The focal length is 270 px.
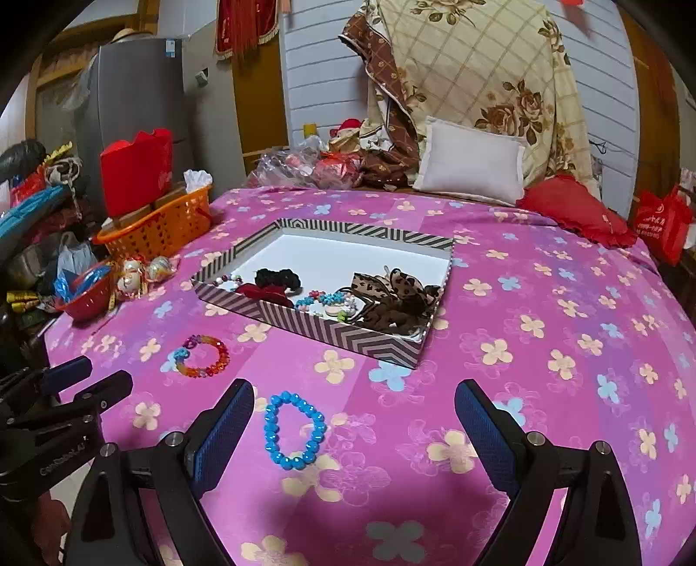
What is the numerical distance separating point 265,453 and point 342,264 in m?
0.28

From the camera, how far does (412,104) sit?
806mm

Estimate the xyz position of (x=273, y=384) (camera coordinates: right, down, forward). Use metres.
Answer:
(-0.071, 0.069, 0.237)

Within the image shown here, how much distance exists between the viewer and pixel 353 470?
0.558 feet

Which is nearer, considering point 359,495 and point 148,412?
point 359,495

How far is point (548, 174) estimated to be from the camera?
737 mm

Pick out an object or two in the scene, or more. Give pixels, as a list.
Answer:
- blue bracelet (295, 431)

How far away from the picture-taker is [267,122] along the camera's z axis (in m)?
1.11

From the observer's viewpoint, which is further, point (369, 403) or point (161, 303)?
point (161, 303)

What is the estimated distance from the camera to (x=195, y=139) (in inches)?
50.81

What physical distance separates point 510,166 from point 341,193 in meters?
0.64

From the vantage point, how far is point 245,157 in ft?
4.21

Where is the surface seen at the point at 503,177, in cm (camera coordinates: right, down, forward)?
(53.7, -46.3, 74.6)

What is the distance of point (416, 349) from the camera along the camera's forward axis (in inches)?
8.65

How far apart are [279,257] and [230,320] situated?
0.504ft

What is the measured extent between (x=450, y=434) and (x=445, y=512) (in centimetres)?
6.4

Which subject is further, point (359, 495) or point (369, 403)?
point (369, 403)

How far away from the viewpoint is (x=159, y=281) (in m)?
0.41
